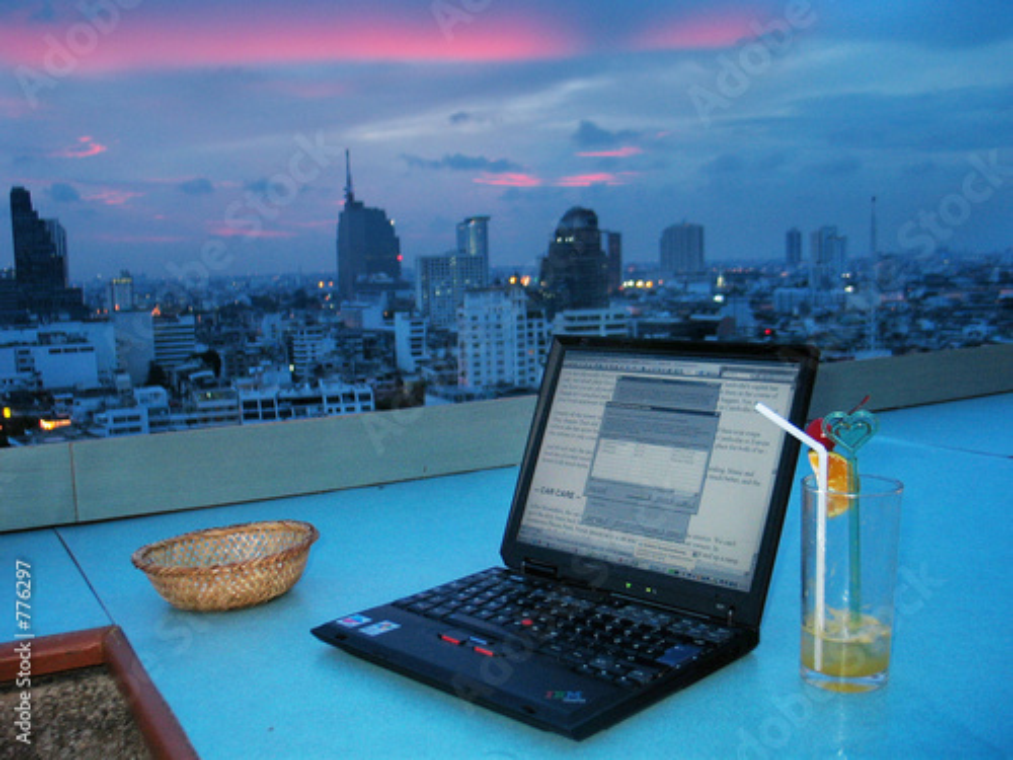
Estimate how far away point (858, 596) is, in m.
0.842
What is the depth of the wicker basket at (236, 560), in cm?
114.9
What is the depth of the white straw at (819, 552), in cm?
84.4
